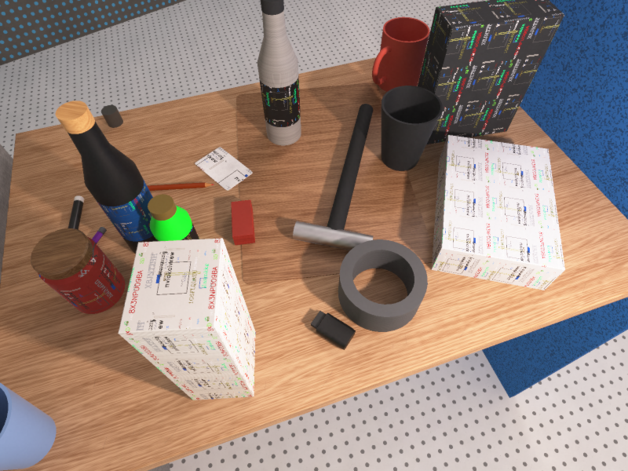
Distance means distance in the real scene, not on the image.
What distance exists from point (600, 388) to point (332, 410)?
2.751ft

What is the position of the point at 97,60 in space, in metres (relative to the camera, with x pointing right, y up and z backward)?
(-1.200, 0.969, -2.274)

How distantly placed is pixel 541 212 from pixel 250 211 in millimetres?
397

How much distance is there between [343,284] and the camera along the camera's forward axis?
49.8cm

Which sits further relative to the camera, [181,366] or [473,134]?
[473,134]

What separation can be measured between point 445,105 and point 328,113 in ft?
0.689

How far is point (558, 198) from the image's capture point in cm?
63.2

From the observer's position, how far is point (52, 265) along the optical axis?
1.475 ft

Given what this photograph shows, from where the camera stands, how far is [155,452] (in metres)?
0.442

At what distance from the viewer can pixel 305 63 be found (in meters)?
2.244

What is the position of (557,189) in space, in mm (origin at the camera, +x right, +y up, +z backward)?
(382, 72, -643)

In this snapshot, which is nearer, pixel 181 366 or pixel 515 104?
pixel 181 366

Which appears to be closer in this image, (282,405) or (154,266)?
(154,266)

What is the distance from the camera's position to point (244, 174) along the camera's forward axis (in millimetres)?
663

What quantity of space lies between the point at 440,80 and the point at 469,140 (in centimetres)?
10.1

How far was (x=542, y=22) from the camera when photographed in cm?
55.0

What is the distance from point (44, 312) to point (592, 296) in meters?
0.719

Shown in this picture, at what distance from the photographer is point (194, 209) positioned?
0.627 meters

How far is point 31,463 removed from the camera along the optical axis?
430 mm

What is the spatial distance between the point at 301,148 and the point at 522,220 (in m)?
0.357

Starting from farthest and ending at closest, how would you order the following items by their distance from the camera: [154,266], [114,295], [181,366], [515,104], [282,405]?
1. [515,104]
2. [114,295]
3. [282,405]
4. [181,366]
5. [154,266]

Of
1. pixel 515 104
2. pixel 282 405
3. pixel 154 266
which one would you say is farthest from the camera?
pixel 515 104

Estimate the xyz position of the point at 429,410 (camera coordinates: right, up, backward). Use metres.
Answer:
(0.352, -0.531, -1.246)
